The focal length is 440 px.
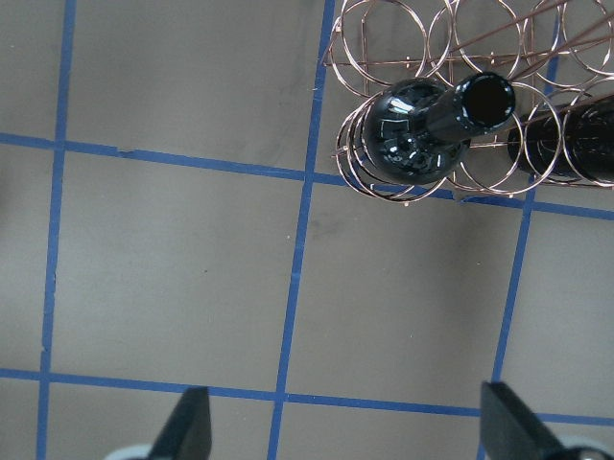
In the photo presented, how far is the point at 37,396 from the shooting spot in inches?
18.09

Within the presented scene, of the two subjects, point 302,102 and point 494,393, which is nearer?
point 494,393

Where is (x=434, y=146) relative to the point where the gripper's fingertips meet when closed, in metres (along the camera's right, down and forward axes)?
(0.064, -0.110, 0.113)

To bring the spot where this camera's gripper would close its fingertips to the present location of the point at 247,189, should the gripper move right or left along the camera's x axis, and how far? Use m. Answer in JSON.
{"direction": "left", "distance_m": 0.077}

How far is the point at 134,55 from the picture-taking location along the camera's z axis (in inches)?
16.67

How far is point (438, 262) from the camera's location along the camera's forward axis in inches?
18.63

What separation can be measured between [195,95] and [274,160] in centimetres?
9.9

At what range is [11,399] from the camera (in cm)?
45.8

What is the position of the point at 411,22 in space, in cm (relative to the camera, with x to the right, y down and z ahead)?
(9.7, -20.3, 43.9)

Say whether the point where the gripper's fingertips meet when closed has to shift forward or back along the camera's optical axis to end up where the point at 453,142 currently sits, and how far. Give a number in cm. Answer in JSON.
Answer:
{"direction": "forward", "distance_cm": 10.3}

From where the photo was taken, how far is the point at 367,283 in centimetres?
47.0

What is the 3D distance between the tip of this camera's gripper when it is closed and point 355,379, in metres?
0.343

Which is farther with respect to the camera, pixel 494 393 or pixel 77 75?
pixel 77 75

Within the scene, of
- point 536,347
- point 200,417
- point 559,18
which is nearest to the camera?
point 200,417

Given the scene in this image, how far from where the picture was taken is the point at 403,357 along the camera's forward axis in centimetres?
48.4

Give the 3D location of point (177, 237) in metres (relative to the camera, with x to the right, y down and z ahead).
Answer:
(-0.137, 0.010, 0.449)

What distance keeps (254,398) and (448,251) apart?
0.856 feet

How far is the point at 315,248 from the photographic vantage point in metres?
0.461

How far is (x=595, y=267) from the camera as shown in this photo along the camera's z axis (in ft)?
1.600

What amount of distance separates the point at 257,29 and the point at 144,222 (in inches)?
8.69

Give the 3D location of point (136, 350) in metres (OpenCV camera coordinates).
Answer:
(-0.183, 0.129, 0.461)

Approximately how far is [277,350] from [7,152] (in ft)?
1.088

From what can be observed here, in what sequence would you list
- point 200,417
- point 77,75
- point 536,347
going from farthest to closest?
point 536,347
point 77,75
point 200,417

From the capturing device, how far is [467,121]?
0.201 metres

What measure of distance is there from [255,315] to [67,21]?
1.109 feet

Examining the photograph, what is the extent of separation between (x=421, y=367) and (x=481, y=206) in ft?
0.613

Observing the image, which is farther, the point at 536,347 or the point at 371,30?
the point at 536,347
